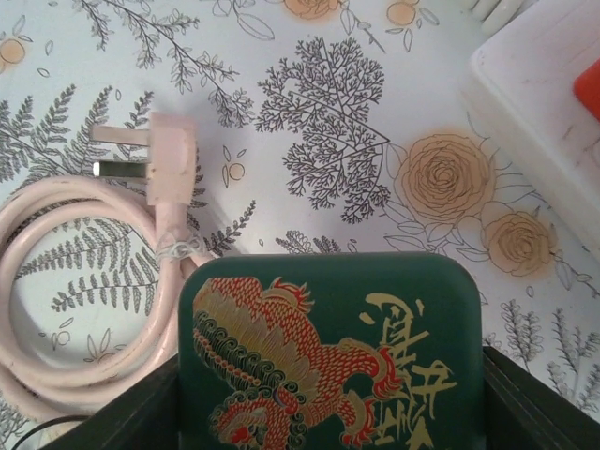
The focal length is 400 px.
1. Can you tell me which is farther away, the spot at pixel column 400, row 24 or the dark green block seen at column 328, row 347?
spot at pixel column 400, row 24
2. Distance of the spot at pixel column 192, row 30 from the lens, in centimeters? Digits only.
19.0
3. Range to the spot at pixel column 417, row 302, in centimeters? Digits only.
7.2
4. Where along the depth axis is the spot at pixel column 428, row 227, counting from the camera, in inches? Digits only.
6.6
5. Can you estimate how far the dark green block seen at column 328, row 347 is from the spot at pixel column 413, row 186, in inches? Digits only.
4.5
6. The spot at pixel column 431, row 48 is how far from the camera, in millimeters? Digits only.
175
